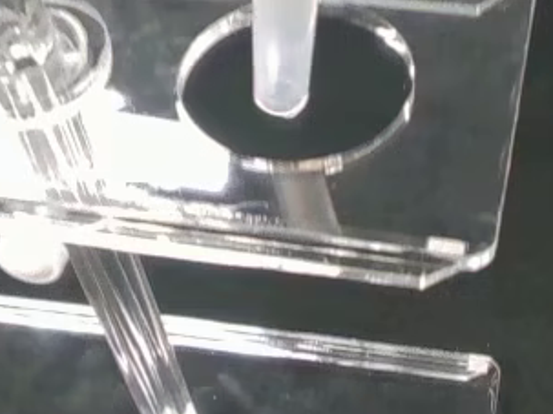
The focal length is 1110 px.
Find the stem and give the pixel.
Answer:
(281, 15)

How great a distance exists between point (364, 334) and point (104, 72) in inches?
7.50

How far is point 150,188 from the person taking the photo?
0.674 ft

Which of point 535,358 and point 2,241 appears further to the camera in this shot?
point 535,358

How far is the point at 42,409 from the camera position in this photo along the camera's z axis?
0.38 metres

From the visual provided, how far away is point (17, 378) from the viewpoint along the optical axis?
392mm

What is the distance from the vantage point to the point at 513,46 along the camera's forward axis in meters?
0.22

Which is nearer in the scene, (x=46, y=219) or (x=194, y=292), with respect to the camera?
(x=46, y=219)

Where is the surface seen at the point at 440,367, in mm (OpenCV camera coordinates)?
(56, 55, 375)

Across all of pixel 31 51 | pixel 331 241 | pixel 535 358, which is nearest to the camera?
pixel 331 241

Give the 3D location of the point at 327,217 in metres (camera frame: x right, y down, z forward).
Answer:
(0.009, 0.002, 0.196)

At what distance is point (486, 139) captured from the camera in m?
0.20

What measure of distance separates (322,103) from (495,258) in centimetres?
20.8

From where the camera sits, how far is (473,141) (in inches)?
7.95

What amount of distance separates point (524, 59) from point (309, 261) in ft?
0.20

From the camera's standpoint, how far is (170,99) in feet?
0.71

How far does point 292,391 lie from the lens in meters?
0.38
